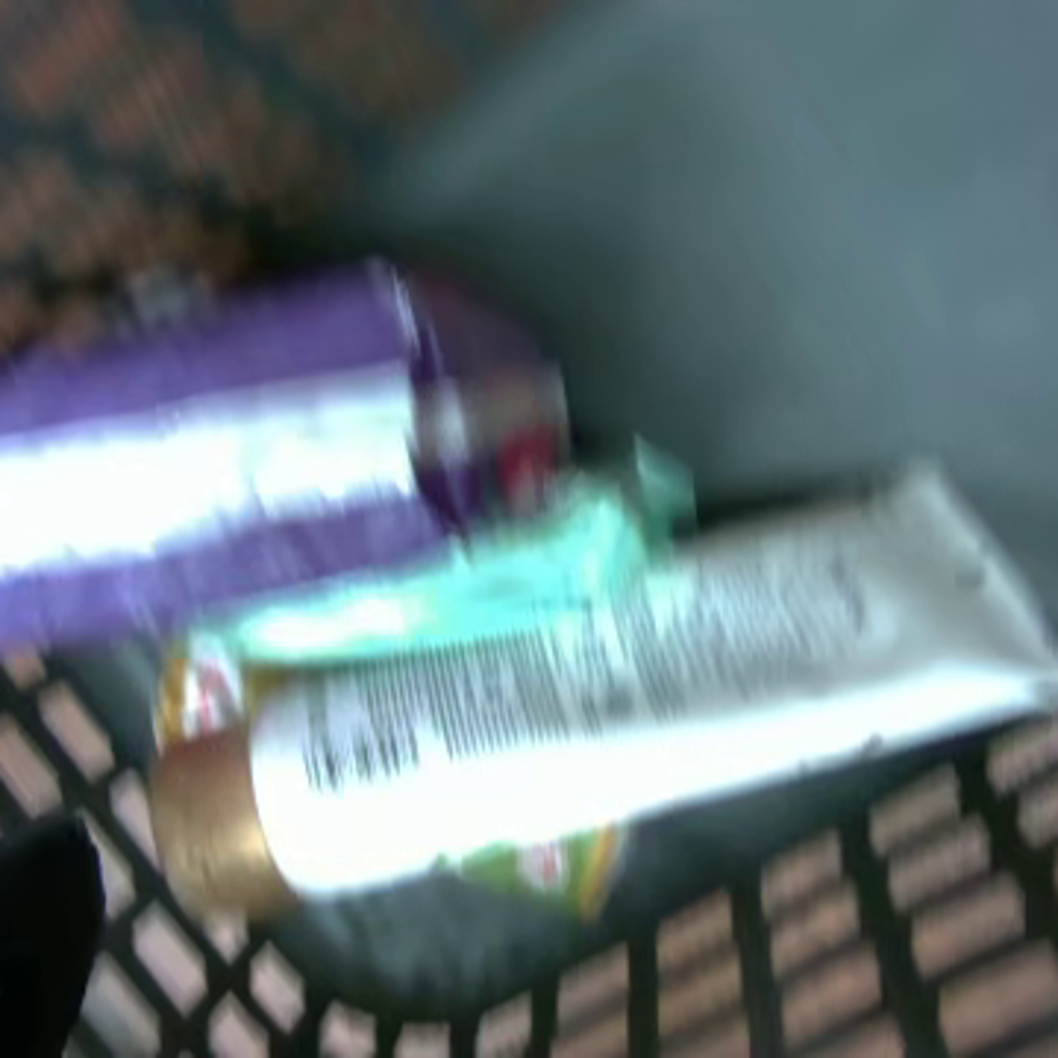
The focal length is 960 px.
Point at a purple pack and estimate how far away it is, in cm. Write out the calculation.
Location: (268, 445)
Opposite edges: (146, 333), (221, 603)
Apparent span = sqrt((221 - 146)^2 + (603 - 333)^2) = 280 px
Physical span ≈ 5.1 cm
Depth = focal length * physical span / apparent span = 960 * 5.1 / 280 = 17.5 cm
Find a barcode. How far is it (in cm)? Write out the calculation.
Location: (354, 759)
Opposite edges: (306, 768), (415, 746)
Apparent span = sqrt((415 - 306)^2 + (768 - 746)^2) = 111 px
Physical span ≈ 2.5 cm
Depth = focal length * physical span / apparent span = 960 * 2.5 / 111 = 21.6 cm
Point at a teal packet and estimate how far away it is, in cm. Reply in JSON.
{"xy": [536, 568], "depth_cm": 22.1}
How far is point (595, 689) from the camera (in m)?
0.22
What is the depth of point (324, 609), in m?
0.23
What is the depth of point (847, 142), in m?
0.25
